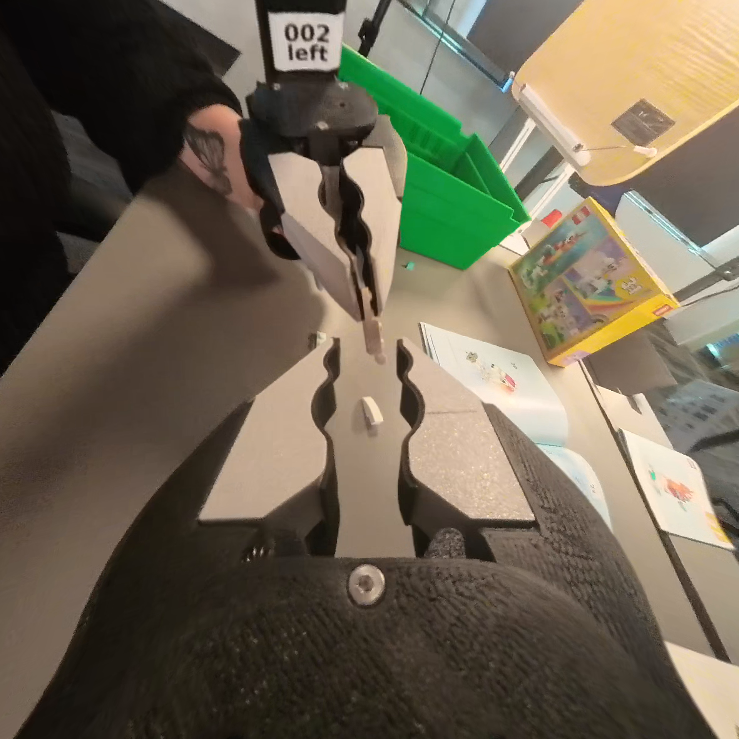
camera to the small white curved brick near column 370, row 410 distance pls
Use millimeters. No need to be exact. Digits only. 242
camera to the yellow lego box near column 588, row 280 distance pls
Use millimeters. No need to be exact. Digits only. 407
camera to the grey table near column 140, row 320 distance pls
Use millimeters. No need to be exact. Digits only. 200
camera to the green plastic bin near column 440, row 192 distance pls
Use millimeters. No need to be exact. Digits only. 330
